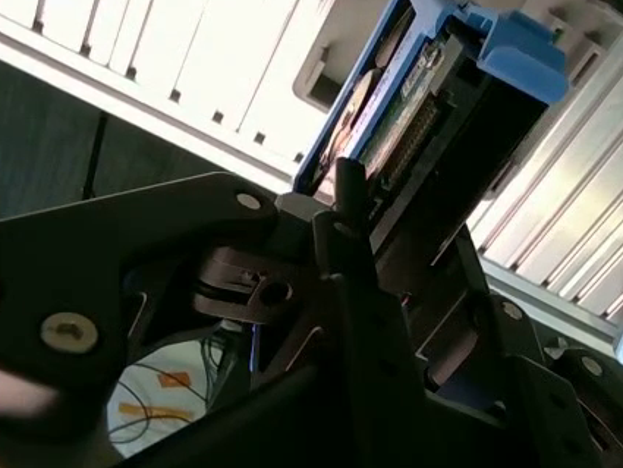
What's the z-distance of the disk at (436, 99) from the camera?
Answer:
Roughly 13.1cm.
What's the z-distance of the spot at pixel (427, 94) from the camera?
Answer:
Roughly 13.5cm.
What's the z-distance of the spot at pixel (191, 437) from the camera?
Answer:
Roughly 6.9cm.
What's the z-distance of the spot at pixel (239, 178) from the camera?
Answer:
Roughly 11.8cm.
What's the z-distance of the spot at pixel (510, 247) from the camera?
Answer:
Roughly 55.6cm.
